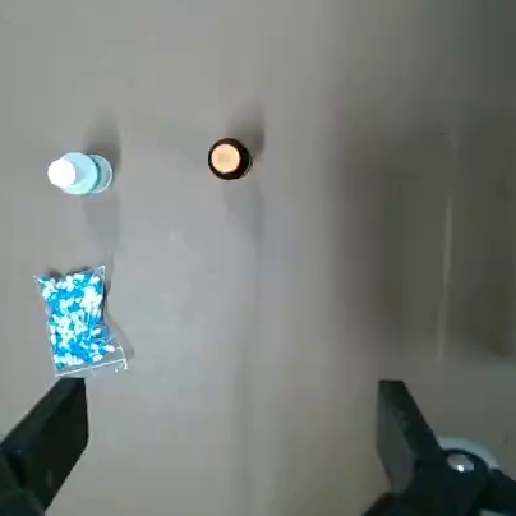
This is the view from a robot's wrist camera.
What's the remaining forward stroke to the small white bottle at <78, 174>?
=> Roughly 37.3 centimetres
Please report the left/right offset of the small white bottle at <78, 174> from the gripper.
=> 19.1 centimetres to the left
